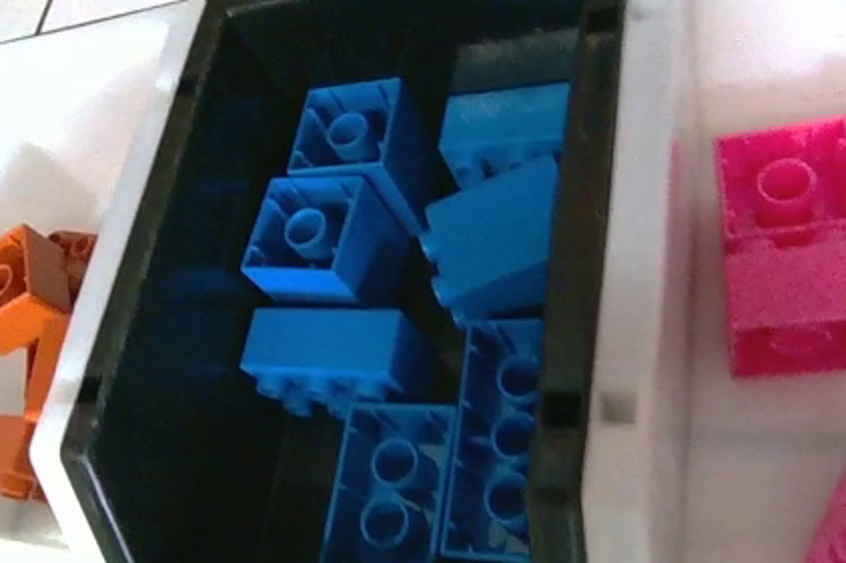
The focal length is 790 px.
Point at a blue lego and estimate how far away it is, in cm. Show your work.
Pixel: (395, 455)
Edge pixels: (338, 484), (441, 499)
Size in pixels = √((441 − 338)² + (499 − 484)²) = 104 px
True size ≈ 2.8 cm
Depth = focal length × true size / size in pixels = 790 × 2.8 / 104 = 21.3 cm
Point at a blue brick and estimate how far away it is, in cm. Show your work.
Pixel: (484, 529)
Edge pixels: (485, 560), (498, 320)
Size in pixels = √((498 − 485)² + (560 − 320)²) = 240 px
True size ≈ 6.3 cm
Depth = focal length × true size / size in pixels = 790 × 6.3 / 240 = 20.7 cm
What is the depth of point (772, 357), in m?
0.192
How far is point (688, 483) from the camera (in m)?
0.199
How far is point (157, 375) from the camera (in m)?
0.200
